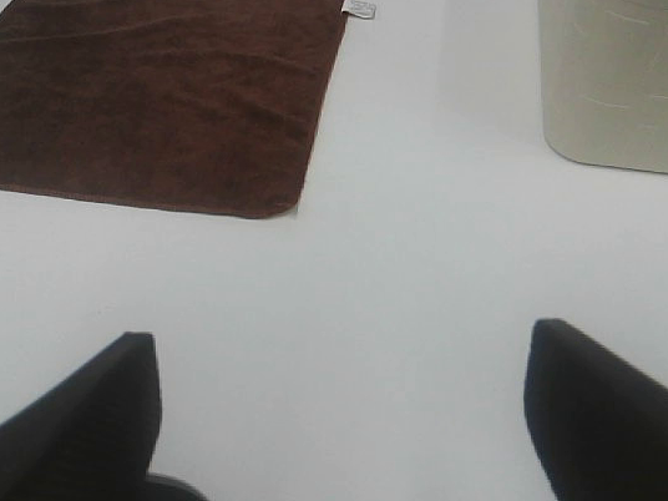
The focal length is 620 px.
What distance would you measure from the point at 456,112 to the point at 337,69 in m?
0.107

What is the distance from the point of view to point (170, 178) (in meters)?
0.446

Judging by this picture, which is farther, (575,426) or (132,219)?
(132,219)

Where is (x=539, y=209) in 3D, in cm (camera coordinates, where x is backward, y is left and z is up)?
(-43.7, -14.3, 2.9)

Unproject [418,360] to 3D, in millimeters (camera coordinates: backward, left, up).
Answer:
(-373, -50, -65)

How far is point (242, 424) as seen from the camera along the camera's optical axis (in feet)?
1.153

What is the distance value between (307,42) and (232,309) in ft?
0.836

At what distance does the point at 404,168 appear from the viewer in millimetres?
457

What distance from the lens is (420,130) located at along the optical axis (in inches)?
18.84

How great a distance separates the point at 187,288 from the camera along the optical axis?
40.1 centimetres

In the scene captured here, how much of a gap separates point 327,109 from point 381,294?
171 mm

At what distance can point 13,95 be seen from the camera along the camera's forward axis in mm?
488

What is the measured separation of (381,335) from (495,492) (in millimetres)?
103

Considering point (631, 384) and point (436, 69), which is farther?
point (436, 69)

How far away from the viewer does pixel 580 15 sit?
14.27 inches

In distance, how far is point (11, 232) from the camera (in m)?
0.425

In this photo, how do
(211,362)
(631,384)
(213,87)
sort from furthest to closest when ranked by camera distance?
(213,87) → (211,362) → (631,384)

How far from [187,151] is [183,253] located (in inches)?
3.40

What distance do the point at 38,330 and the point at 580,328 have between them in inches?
12.88

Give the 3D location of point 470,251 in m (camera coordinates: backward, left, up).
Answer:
(-0.417, -0.091, 0.000)

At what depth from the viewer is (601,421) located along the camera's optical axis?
93 mm

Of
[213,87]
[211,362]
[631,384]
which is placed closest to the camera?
[631,384]

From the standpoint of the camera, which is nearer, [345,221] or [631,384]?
[631,384]
